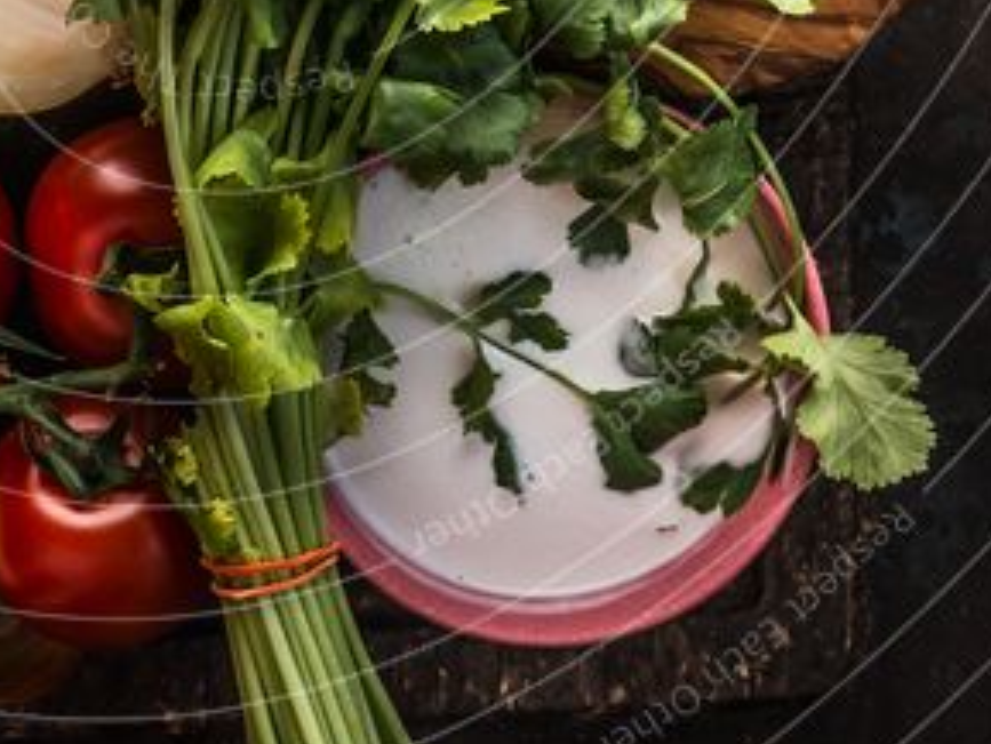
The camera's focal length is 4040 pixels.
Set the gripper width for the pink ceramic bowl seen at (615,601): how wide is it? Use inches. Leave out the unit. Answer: 3.0
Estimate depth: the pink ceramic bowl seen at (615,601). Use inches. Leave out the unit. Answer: 29.5
